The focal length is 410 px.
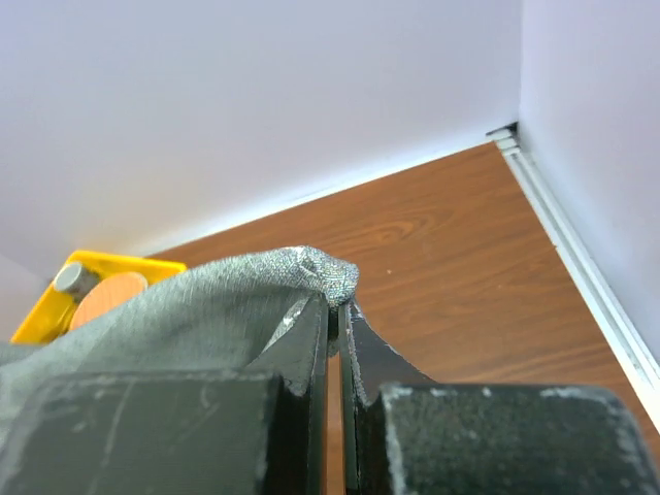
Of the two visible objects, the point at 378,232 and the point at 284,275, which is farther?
the point at 378,232

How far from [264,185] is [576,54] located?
59.5 cm

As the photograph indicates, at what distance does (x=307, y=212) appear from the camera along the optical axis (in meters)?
0.86

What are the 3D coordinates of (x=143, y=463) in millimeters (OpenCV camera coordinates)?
(-14, 16, 30)

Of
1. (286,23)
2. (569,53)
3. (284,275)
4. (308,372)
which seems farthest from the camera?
(286,23)

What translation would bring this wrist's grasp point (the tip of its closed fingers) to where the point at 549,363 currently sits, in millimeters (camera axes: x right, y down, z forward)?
(290, 132, 401)

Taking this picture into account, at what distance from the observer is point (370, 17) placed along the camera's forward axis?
62.8cm

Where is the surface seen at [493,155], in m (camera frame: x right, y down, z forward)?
(0.300, -0.191, 0.782)

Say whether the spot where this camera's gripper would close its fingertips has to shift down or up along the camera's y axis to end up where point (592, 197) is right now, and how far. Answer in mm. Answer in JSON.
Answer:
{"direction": "up", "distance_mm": 103}

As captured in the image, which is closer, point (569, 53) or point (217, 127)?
point (569, 53)

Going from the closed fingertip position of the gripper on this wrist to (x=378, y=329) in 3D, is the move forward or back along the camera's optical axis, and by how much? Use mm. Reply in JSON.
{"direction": "forward", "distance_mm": 510}

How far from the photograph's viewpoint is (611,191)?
54.8 cm

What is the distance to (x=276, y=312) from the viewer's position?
15.6 centimetres

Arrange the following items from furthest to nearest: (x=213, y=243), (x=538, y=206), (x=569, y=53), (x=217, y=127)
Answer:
(x=213, y=243) → (x=217, y=127) → (x=538, y=206) → (x=569, y=53)

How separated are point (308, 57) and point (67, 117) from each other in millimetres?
435

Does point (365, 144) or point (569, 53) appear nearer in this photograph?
point (569, 53)

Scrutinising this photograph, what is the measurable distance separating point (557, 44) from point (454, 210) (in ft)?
0.97

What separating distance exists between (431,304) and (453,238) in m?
0.13

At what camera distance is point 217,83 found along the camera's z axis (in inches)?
26.95

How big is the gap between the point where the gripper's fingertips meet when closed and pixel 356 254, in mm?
608

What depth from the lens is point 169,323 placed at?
0.16m

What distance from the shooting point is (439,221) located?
2.417 feet

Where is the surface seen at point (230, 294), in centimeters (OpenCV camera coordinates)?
(-4.0, 1.5, 14.9)

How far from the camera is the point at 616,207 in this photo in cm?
54.7

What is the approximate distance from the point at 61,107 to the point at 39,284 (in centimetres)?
56.1

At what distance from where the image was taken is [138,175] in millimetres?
816

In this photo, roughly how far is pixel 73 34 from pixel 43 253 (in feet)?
1.93
